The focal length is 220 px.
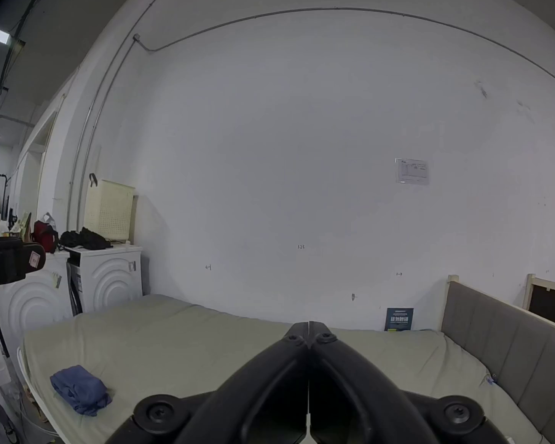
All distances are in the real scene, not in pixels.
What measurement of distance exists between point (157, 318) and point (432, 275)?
5.470ft

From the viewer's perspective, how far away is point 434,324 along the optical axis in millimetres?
1017

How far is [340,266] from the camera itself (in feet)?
4.014

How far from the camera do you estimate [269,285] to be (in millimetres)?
1337

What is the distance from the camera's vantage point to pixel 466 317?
68.8 cm

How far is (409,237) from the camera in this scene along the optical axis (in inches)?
44.02

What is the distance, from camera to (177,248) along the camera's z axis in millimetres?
1568

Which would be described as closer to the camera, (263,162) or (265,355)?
(265,355)

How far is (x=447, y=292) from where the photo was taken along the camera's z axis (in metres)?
0.960

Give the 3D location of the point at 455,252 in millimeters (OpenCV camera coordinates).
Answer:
(1095, 181, 1019)

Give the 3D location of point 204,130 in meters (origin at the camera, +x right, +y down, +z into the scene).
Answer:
(-0.592, -0.725, 1.585)

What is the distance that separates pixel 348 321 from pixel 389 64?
186.6 centimetres

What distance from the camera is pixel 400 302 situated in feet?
3.617

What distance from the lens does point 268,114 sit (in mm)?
1431

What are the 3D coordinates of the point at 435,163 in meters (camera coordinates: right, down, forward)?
(0.983, -0.388, 1.090)

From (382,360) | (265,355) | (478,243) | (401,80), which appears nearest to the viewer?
(265,355)

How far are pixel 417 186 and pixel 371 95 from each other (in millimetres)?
708

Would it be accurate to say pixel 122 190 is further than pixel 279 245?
Yes

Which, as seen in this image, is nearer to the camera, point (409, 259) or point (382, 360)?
point (382, 360)

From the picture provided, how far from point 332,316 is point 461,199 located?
112.4 centimetres

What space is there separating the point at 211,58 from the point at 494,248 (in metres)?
2.850

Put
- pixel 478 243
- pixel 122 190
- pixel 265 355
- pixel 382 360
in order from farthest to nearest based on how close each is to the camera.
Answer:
pixel 122 190, pixel 478 243, pixel 382 360, pixel 265 355

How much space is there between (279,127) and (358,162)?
583 millimetres
